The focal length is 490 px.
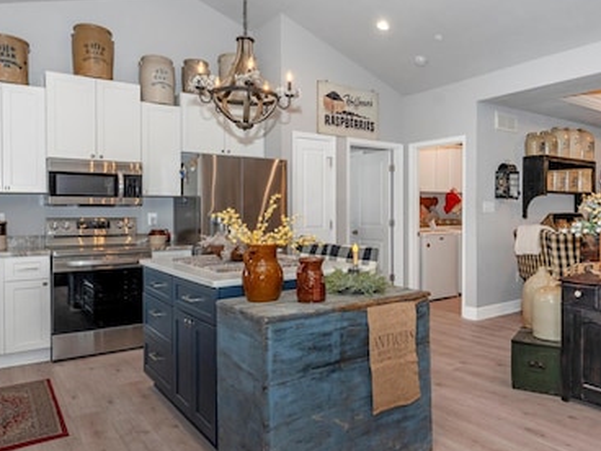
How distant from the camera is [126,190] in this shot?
15.7 ft

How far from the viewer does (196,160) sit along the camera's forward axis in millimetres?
4903

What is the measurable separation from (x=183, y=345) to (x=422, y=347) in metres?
1.37

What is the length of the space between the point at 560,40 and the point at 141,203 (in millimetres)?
4180

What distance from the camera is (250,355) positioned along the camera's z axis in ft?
6.66

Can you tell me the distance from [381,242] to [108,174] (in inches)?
130

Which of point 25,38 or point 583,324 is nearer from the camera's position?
point 583,324

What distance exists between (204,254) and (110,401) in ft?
3.81

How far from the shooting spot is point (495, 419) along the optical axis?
2.88 meters

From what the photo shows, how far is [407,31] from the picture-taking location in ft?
16.0

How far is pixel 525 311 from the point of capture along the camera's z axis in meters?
3.78

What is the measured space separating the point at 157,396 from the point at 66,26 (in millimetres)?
3630

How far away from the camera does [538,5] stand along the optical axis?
383cm

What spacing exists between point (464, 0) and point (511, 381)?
124 inches

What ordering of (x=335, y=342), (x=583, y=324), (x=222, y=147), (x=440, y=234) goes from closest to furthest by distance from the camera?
1. (x=335, y=342)
2. (x=583, y=324)
3. (x=222, y=147)
4. (x=440, y=234)

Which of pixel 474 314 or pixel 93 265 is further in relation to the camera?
pixel 474 314

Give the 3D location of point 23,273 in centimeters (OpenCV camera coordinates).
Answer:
(-220, 39, 435)

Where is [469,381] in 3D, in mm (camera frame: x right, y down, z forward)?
(1267, 1163, 3535)

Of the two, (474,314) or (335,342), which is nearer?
(335,342)

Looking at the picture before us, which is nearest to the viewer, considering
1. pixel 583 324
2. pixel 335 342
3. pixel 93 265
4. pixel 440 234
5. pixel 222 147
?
pixel 335 342

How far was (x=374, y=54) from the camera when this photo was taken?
5532mm

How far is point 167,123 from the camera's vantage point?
5.06 meters

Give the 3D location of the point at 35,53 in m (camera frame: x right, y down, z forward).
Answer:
(-2.41, -1.60, 4.94)
